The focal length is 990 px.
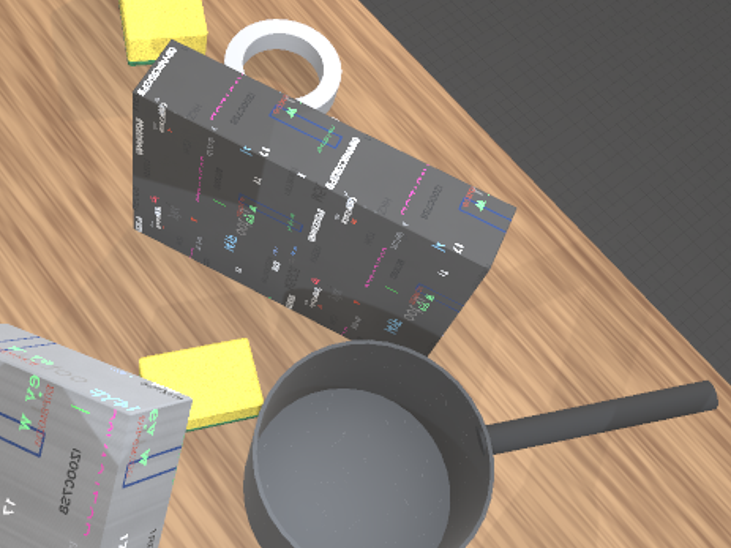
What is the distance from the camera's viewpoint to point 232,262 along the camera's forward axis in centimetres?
80.5

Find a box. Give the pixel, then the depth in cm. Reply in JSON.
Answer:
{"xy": [305, 204], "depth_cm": 68.4}

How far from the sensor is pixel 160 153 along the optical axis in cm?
71.1

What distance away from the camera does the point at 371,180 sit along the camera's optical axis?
2.184 feet

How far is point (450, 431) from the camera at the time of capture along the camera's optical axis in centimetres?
76.9

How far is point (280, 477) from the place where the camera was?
763mm

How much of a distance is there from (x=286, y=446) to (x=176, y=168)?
23.2cm

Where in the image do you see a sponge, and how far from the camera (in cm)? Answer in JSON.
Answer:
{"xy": [158, 0], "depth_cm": 89.2}

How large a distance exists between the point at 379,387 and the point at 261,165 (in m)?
0.23

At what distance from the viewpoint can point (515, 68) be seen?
2133mm

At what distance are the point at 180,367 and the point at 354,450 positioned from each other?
0.15 metres

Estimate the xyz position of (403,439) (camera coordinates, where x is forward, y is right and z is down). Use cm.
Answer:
(79.7, 3.0, 13.1)

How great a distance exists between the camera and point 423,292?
715 mm

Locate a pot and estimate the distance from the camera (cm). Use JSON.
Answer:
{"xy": [395, 463], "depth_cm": 78.7}

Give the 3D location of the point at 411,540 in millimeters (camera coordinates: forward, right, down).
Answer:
(764, 34, 202)

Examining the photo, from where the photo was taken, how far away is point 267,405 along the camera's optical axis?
69.3 centimetres
